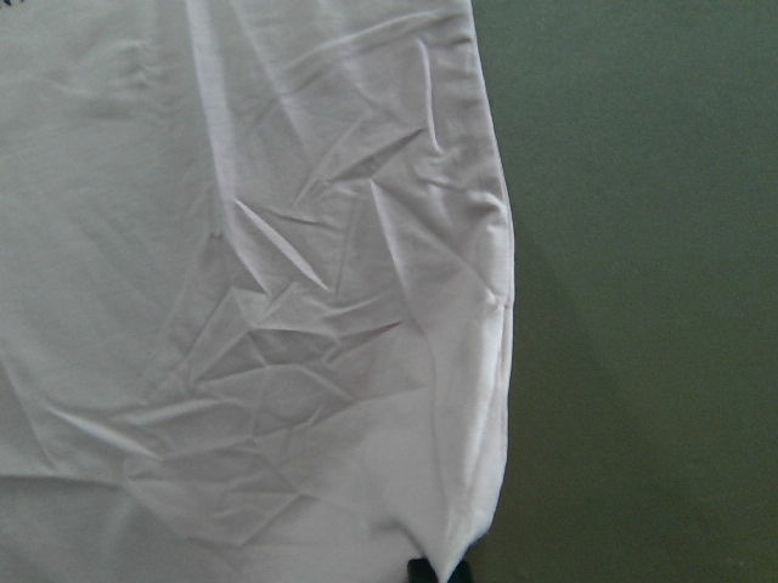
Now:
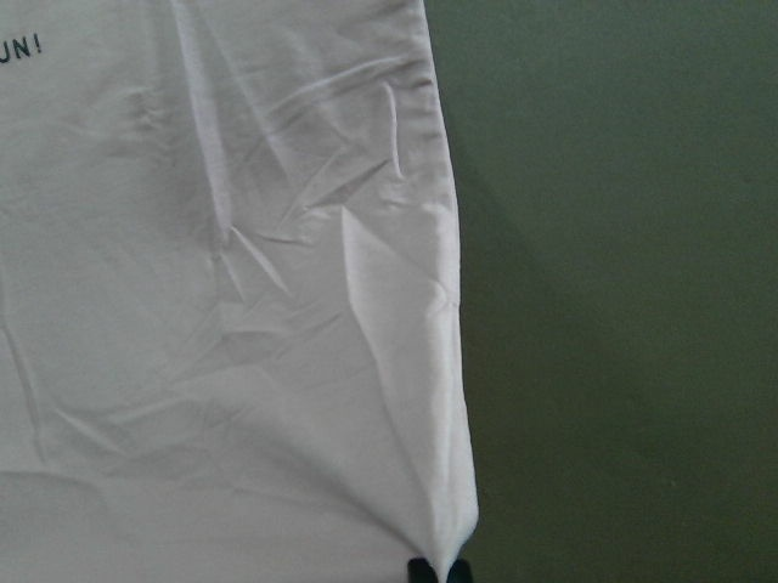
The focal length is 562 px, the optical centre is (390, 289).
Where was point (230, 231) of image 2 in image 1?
[234, 205]
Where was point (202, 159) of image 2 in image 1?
[204, 123]
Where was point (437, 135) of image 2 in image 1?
[478, 102]
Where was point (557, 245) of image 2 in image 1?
[613, 226]
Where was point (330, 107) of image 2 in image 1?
[353, 66]
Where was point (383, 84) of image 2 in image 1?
[416, 41]
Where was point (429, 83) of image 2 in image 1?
[469, 40]
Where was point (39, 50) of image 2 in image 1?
[22, 0]
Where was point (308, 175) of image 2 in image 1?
[326, 142]
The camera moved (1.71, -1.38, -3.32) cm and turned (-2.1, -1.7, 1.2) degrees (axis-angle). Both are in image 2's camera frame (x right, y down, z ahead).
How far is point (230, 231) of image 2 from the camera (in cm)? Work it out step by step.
Match in image 1: (234, 205)
Lens distortion: small
Without the rotation = (234, 205) rotated by (2.1, 1.7, -1.2) degrees = (249, 188)
Shift in y = 188 - 231 = -43 px
Pixels from centre = 188 - 289 = -101 px
Depth = (focal length * move down - pixels from centre * move ahead) / shift = (562 * (-1.38) - (-101) * (-3.32)) / (-43) = (-775.56 - 335.32) / (-43) = -1110.88 / (-43) = 25.8 cm
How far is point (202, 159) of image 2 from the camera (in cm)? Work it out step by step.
Match in image 1: (204, 123)
Lens distortion: small
Without the rotation = (204, 123) rotated by (2.1, 1.7, -1.2) degrees = (217, 106)
Shift in y = 106 - 159 = -53 px
Pixels from centre = 106 - 289 = -183 px
Depth = (focal length * move down - pixels from centre * move ahead) / shift = (562 * (-1.38) - (-183) * (-3.32)) / (-53) = (-775.56 - 607.56) / (-53) = -1383.12 / (-53) = 26.1 cm
